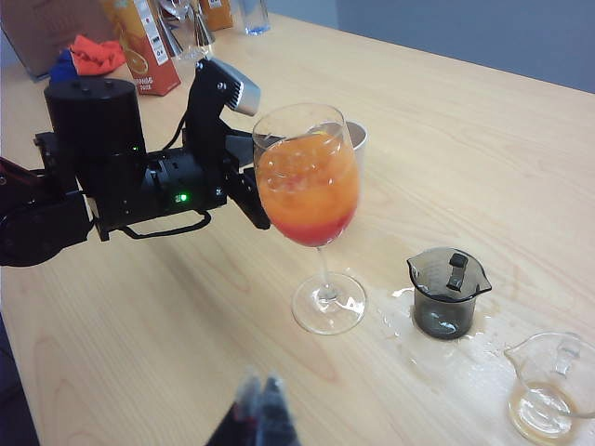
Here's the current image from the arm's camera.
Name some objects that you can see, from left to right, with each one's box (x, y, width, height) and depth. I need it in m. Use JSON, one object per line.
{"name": "brown cardboard box", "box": [0, 0, 113, 76], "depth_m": 0.934}
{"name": "blue cloth", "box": [49, 49, 30, 34], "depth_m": 0.960}
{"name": "red cloth", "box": [70, 34, 56, 41], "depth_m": 0.965}
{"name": "brown cardboard box", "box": [100, 0, 80, 96], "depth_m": 0.758}
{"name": "metal jigger", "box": [153, 0, 30, 57], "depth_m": 0.977}
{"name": "metal jigger", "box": [191, 2, 24, 54], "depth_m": 1.012}
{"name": "white cup", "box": [346, 121, 22, 59], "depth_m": 0.482}
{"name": "clear glass pitcher", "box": [504, 333, 91, 112], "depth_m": 0.325}

